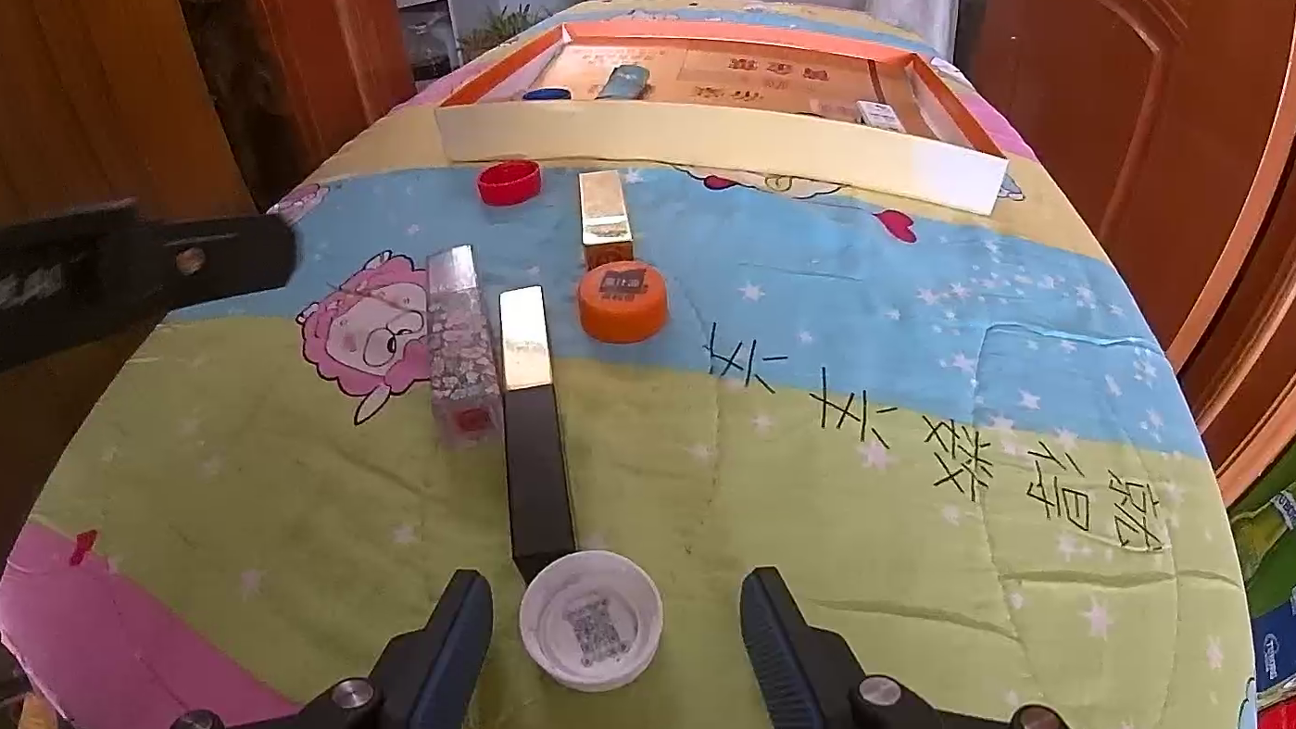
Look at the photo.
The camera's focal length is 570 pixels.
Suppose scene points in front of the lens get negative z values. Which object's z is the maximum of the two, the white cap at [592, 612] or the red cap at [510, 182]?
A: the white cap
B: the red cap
A
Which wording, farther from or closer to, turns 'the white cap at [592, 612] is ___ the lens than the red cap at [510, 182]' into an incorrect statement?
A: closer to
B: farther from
B
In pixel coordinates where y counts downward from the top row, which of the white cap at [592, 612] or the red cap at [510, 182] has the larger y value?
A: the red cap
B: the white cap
B
